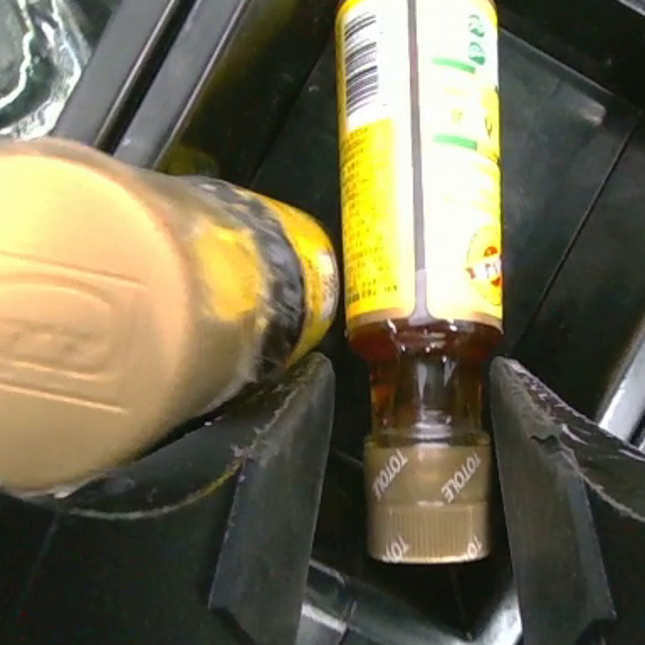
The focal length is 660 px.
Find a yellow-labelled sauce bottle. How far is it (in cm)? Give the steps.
Pixel: (419, 20)
Endpoints: (343, 247), (501, 243)
Size in the image = √((501 - 343)² + (247 - 243)²) = 158 px
Real size ≈ 3.7 cm
Depth = focal length · real size / size in the image = 660 · 3.7 / 158 = 15.5 cm
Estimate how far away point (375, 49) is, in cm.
15.7
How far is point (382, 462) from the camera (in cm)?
14.2
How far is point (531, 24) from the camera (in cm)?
19.4
